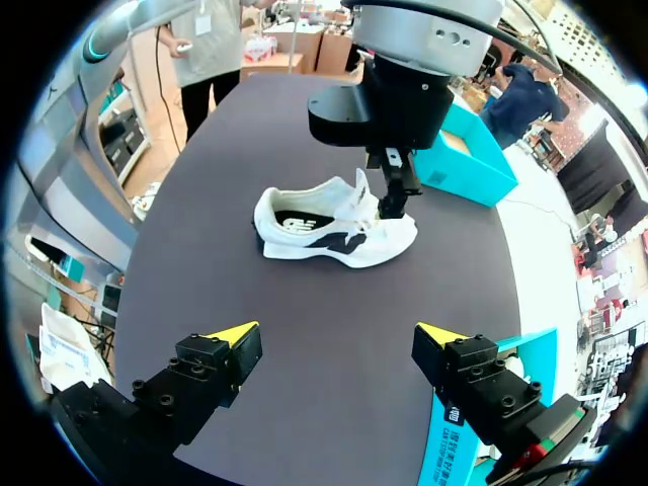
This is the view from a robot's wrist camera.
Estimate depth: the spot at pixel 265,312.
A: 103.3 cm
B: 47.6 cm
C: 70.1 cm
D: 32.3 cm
D
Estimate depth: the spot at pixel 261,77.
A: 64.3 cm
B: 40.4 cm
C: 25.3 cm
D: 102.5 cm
A
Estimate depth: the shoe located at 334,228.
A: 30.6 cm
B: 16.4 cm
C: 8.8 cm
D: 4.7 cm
A
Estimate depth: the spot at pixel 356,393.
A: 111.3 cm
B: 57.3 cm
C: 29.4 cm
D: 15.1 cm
C
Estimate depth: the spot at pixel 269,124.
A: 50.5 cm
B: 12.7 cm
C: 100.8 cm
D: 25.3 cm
A
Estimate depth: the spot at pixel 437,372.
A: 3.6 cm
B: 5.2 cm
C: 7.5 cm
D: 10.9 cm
C
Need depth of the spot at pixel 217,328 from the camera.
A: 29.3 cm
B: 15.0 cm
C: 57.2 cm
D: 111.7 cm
A
